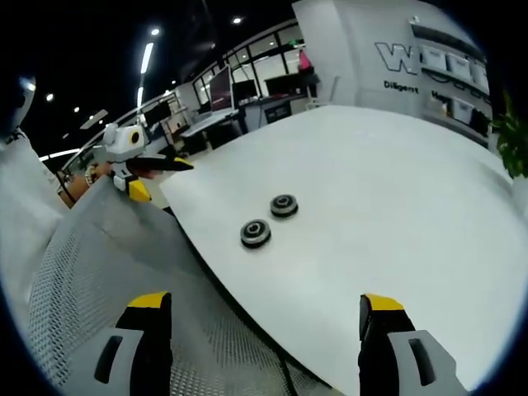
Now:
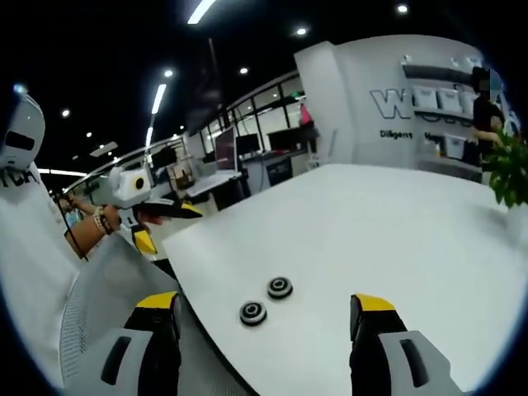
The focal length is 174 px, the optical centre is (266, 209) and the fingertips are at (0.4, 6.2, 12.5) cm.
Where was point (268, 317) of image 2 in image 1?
[271, 237]
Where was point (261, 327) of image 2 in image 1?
[264, 248]
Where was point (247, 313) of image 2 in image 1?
[248, 233]
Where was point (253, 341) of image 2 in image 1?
[256, 265]
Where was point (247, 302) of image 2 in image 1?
[249, 221]
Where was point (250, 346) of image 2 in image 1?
[252, 272]
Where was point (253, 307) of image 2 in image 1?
[255, 226]
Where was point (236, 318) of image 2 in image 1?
[236, 240]
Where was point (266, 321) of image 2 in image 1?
[269, 242]
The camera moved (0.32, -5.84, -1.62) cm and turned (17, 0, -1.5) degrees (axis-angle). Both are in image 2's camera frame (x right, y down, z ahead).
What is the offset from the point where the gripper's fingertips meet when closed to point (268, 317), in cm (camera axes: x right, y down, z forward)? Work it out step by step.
In image 1: (271, 237)
Lens distortion: too large to triangulate
Estimated depth ~ 23.9 cm
Right of the camera ~ 0.3 cm
Down from the camera ~ 17.0 cm
From the fingertips = (right, down, depth) - fingertips = (0.3, 17.0, 23.9) - (0.4, 6.2, 12.5) = (-0.1, 10.8, 11.4) cm
Between the fingers? no
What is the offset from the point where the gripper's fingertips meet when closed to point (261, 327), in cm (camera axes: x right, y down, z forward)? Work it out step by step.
In image 1: (264, 248)
Lens distortion: too large to triangulate
Estimated depth ~ 22.3 cm
Right of the camera ~ -0.7 cm
Down from the camera ~ 17.9 cm
From the fingertips = (right, down, depth) - fingertips = (-0.7, 17.9, 22.3) - (0.4, 6.2, 12.5) = (-1.1, 11.7, 9.8) cm
Between the fingers? no
